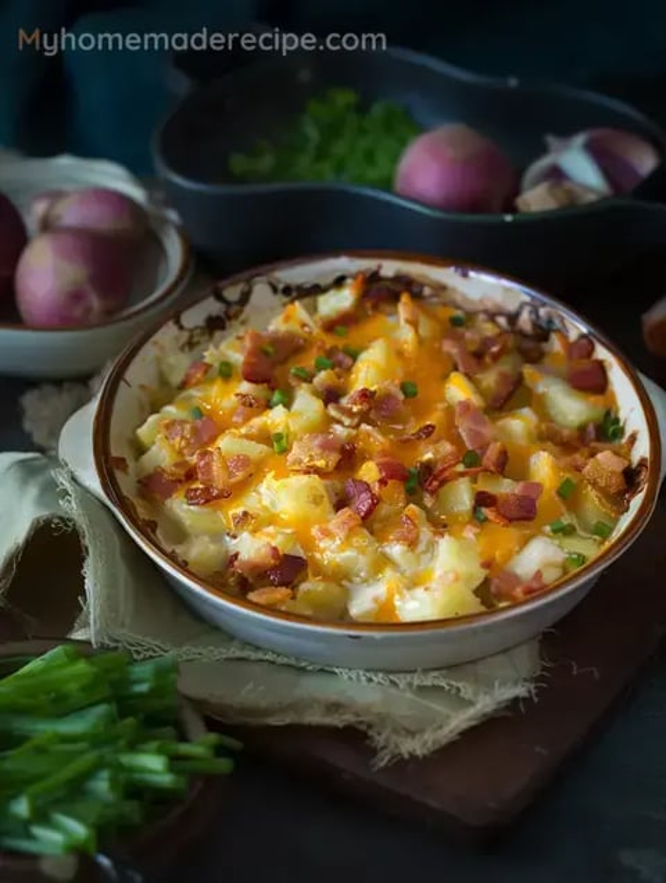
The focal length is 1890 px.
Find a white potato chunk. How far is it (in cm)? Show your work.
Position in the image: (297, 499)
Edge pixels: (258, 489), (333, 510)
Apparent size = √((333 − 258)² + (510 − 489)²) = 78 px
Physical size ≈ 2.5 cm
Distance = focal length × physical size ÷ apparent size = 1890 × 2.5 ÷ 78 = 60.6 cm
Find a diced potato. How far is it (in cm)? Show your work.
Position in the image: (446, 585)
Edge pixels: (414, 621), (476, 549)
Apparent size = √((476 − 414)² + (621 − 549)²) = 95 px
Physical size ≈ 2.9 cm
Distance = focal length × physical size ÷ apparent size = 1890 × 2.9 ÷ 95 = 57.7 cm
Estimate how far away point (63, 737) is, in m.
0.538
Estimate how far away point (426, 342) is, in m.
0.678
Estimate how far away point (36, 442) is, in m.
0.694
